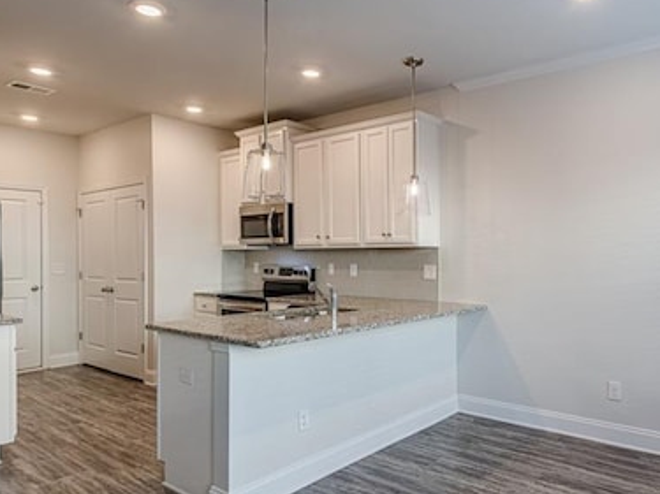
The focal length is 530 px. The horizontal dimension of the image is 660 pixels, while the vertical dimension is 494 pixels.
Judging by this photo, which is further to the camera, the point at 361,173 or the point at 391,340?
the point at 361,173

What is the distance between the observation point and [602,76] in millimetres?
3501

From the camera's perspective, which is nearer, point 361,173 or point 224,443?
point 224,443

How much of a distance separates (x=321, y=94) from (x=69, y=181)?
144 inches

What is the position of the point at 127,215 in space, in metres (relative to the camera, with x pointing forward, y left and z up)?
(6.05, 2.07, 0.32)

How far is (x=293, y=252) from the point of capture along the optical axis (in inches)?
227

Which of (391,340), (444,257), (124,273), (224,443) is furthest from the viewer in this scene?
(124,273)

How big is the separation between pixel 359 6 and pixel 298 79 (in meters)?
1.36

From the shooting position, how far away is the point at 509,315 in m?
3.99

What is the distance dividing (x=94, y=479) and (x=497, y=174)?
3.40m

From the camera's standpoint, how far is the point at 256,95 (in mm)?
4899

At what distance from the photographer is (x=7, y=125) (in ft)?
21.1

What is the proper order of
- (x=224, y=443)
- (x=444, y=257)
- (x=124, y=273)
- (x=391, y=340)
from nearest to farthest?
(x=224, y=443), (x=391, y=340), (x=444, y=257), (x=124, y=273)

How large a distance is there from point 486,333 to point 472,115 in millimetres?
1786

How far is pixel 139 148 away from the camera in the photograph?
5851 millimetres

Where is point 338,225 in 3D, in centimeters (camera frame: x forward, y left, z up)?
(484, -11, 19)

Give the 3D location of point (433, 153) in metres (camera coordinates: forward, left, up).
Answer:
(4.43, -0.89, 0.78)

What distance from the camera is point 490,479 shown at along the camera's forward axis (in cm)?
298

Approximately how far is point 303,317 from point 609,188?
7.45ft

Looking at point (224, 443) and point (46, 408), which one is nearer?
point (224, 443)

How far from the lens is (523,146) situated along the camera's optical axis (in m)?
3.94

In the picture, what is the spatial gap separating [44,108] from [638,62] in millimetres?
5230

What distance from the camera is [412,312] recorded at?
12.4 feet
